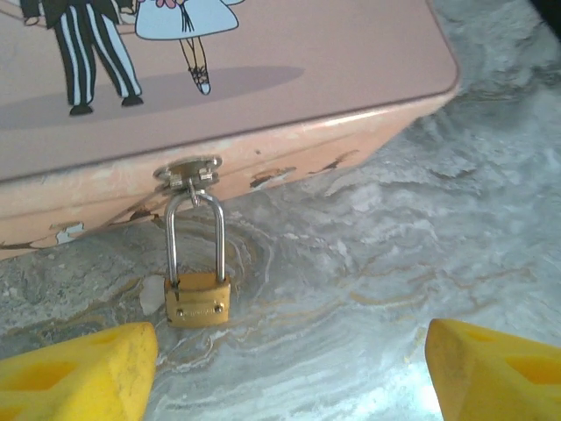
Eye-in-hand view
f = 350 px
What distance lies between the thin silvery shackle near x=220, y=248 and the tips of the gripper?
0.071 metres

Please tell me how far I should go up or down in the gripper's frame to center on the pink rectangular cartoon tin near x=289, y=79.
0.061 metres up

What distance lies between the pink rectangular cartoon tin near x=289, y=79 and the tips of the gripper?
0.088 metres

